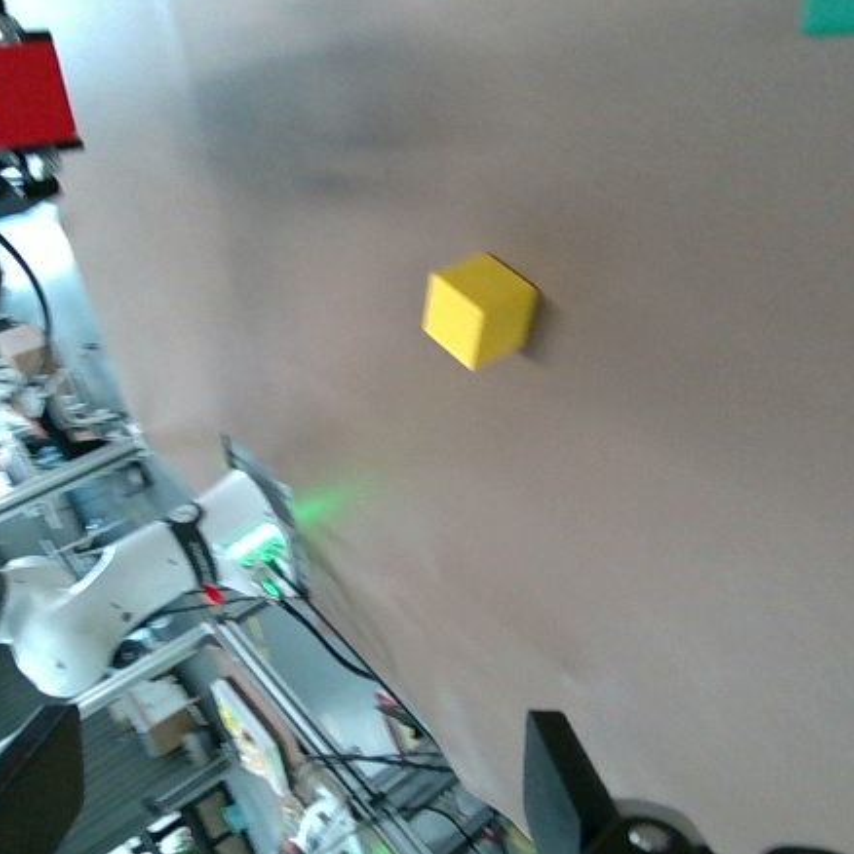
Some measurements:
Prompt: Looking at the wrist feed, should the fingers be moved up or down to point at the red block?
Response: Up.

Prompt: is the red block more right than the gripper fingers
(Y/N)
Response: N.

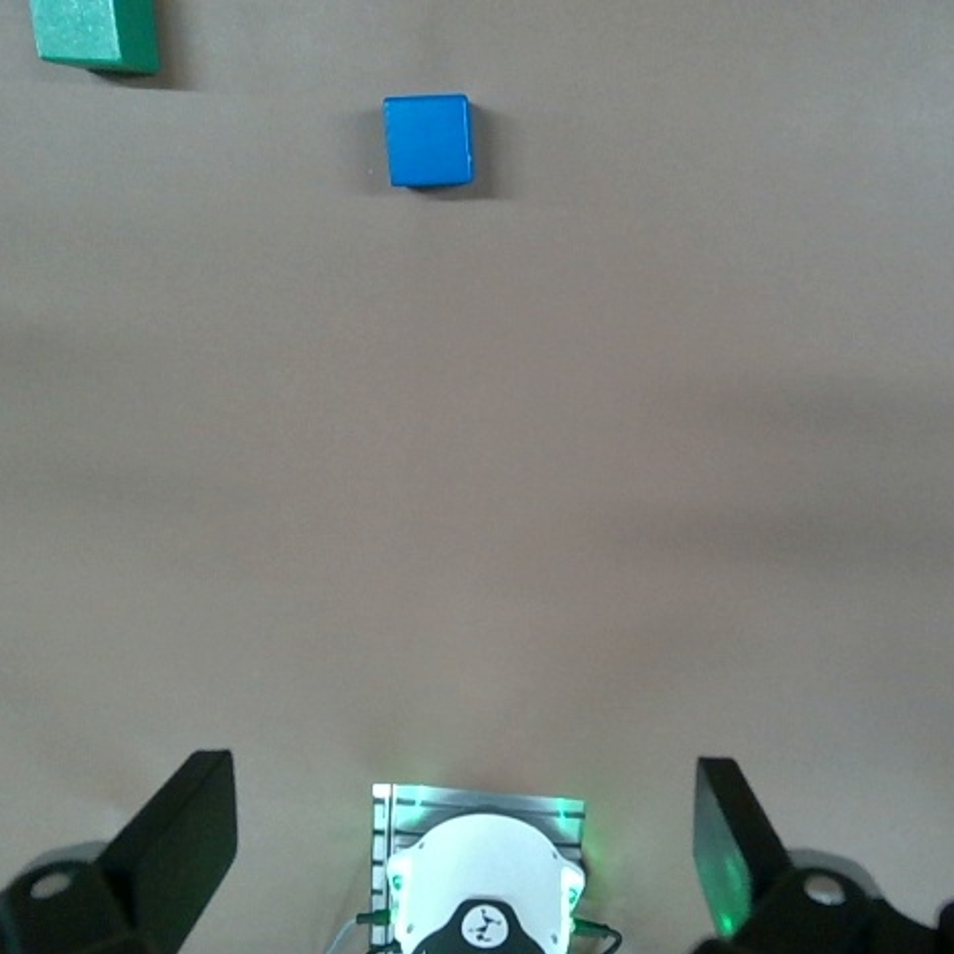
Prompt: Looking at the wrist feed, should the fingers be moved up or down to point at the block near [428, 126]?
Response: Up.

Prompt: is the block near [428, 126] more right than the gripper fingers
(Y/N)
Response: N.

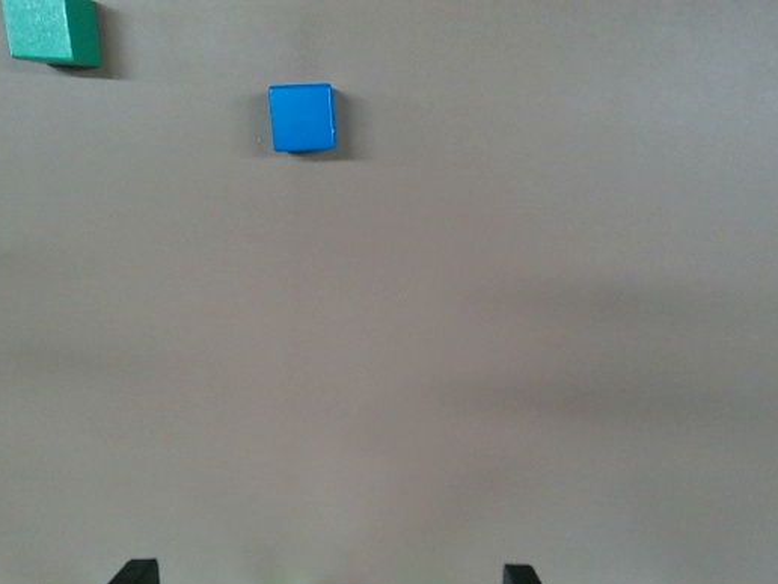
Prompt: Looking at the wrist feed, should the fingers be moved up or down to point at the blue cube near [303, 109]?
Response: Up.

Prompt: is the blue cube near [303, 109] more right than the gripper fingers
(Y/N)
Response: N.

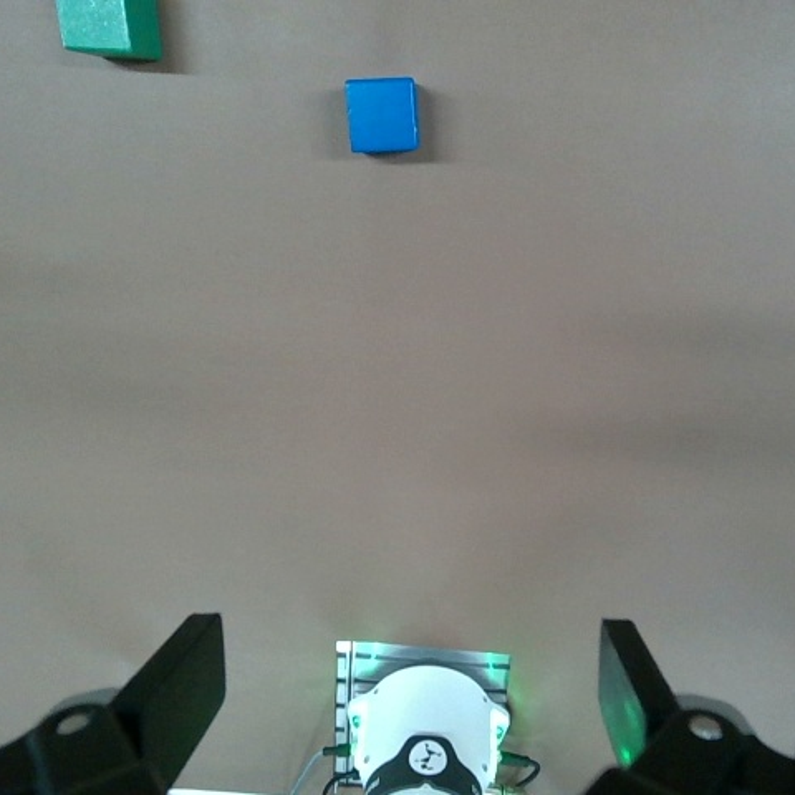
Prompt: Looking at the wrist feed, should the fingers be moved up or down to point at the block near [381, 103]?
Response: Up.

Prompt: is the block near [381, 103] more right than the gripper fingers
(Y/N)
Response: N.

